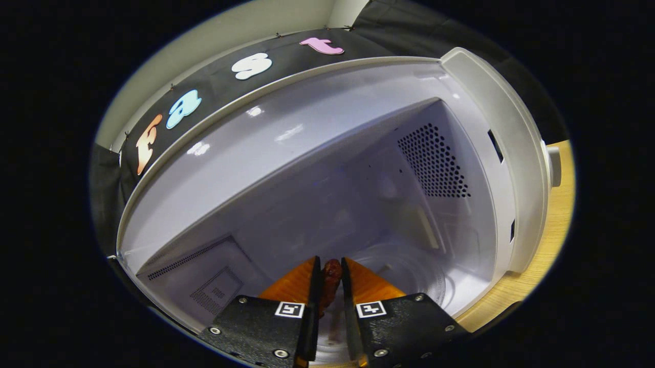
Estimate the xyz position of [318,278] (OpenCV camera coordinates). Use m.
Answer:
(-0.008, 0.073, 0.100)

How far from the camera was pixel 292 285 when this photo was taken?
86 millimetres

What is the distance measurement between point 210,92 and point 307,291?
797 mm

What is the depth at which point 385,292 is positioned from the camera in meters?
0.073

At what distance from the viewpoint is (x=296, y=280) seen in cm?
9.3

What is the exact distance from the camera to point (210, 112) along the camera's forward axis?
1.391ft

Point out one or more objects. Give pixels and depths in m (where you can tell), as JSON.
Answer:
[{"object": "turntable", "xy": [409, 271]}, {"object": "microwave", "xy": [358, 168]}, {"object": "food", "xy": [331, 278], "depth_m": 0.104}]

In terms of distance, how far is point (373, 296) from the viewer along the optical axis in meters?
0.070

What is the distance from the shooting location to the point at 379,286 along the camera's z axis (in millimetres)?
81

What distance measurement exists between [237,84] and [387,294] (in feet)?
2.480

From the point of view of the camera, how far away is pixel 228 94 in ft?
1.424

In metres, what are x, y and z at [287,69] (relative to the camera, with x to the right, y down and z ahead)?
(-0.163, -0.526, 0.462)

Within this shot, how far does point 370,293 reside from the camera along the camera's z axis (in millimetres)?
75
